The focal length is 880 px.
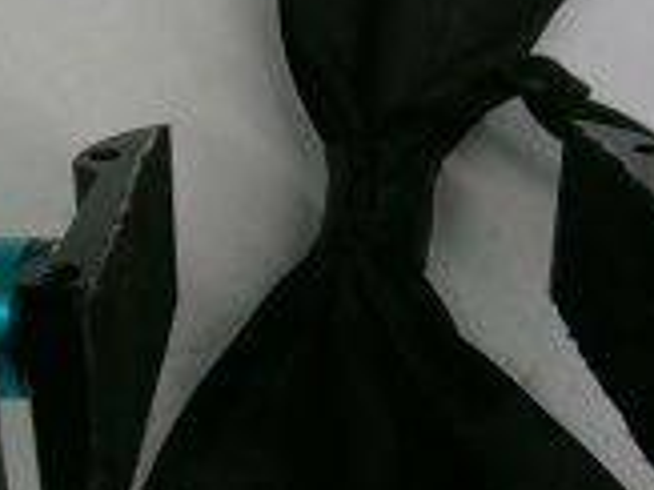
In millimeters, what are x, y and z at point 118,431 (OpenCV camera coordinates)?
(-19, 16, 78)

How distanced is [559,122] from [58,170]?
7.2cm

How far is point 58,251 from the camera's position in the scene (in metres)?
0.074

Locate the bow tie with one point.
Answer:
(391, 283)

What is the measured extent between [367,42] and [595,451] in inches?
2.55

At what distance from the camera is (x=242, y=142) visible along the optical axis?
0.130m

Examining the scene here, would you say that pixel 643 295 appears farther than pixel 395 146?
No

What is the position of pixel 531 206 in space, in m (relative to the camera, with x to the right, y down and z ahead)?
(0.030, -0.006, 0.131)

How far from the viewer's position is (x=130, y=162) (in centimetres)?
8.9

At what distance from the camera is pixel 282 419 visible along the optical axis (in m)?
0.113

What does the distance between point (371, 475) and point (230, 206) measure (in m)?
0.043

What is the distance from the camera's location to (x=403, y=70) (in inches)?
4.62

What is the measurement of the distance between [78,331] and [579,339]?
5.5 cm

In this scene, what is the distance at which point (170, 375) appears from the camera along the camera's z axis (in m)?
0.125

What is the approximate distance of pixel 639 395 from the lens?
85 millimetres

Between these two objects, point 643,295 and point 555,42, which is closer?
point 643,295

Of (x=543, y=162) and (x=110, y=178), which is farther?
(x=543, y=162)

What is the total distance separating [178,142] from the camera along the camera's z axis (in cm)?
13.0
